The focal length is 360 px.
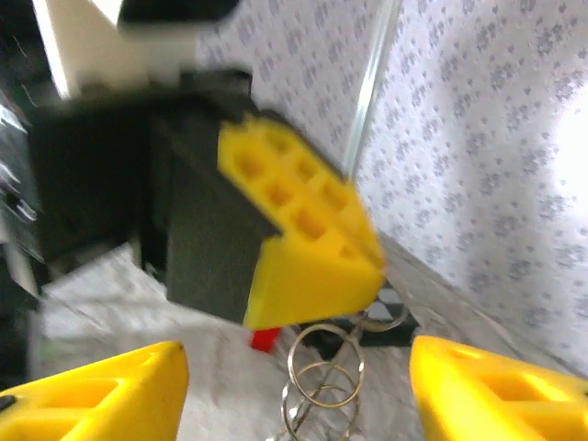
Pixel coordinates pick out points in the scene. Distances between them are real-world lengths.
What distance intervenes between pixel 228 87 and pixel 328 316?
86mm

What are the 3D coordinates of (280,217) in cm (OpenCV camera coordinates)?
(-0.4, -0.1, 9.5)

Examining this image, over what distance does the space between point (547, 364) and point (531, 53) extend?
536mm

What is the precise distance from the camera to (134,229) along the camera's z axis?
12.1cm

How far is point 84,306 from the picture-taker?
51.8 centimetres

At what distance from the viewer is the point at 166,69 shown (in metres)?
0.122

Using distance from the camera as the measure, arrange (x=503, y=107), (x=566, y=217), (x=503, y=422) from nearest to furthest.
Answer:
(x=503, y=422) → (x=566, y=217) → (x=503, y=107)

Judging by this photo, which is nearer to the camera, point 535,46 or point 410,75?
point 535,46

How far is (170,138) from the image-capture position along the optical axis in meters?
0.095

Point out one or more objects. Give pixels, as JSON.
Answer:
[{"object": "rings", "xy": [325, 372]}]

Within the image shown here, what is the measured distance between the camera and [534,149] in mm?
637

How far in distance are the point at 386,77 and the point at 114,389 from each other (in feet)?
3.144

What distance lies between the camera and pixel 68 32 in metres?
0.093

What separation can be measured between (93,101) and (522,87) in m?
0.755

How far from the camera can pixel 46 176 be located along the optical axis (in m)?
0.085

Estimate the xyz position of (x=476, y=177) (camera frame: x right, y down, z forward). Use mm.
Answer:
(369, -88, 727)

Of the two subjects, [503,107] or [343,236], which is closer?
[343,236]

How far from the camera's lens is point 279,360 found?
1.611ft
